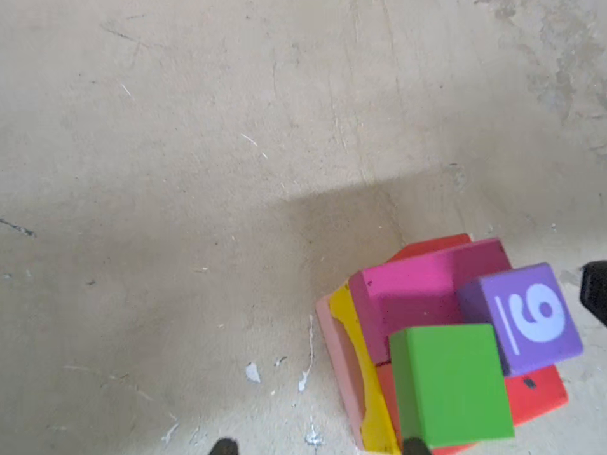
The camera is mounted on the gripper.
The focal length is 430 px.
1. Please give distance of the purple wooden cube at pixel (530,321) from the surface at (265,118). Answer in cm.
15.6
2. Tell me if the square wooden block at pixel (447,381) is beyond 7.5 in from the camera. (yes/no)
no
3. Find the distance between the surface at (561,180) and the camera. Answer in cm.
26.3
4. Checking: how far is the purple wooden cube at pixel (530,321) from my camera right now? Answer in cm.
13.3
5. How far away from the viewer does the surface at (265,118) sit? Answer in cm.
22.8
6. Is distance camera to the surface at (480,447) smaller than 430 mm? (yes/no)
yes
